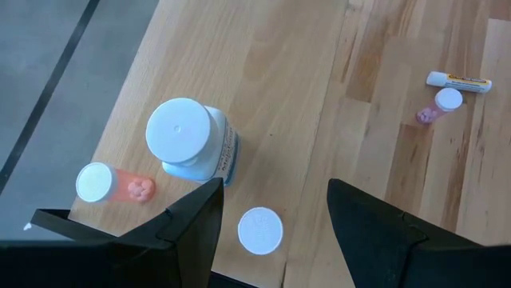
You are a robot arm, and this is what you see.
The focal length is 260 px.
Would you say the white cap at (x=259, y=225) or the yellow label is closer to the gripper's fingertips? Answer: white cap
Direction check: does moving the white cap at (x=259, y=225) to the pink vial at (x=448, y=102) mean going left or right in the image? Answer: right
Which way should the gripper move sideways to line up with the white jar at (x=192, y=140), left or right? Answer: left
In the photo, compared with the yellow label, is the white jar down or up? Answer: down
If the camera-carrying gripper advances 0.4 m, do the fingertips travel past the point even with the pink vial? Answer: Yes.
